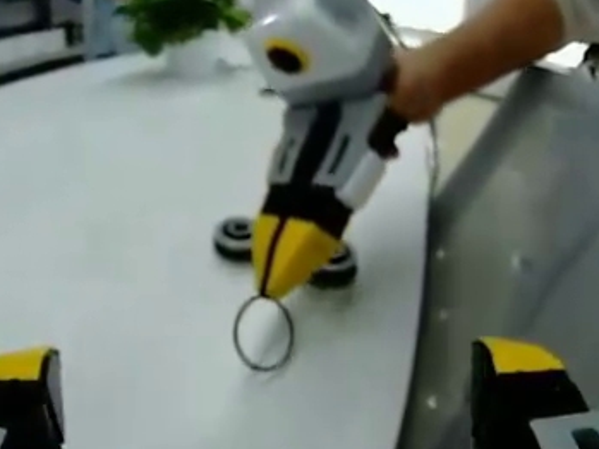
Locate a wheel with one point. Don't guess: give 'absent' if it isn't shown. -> column 234, row 242
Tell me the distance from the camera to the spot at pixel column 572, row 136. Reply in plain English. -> The depth of the spot at pixel column 572, row 136 is 22.1 cm.
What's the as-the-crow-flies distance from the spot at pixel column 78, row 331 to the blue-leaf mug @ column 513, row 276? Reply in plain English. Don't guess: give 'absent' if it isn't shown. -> absent
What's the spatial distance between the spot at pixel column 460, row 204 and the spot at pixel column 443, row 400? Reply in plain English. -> The spot at pixel column 443, row 400 lies at a distance from the spot at pixel column 460, row 204 of about 22.6 cm.
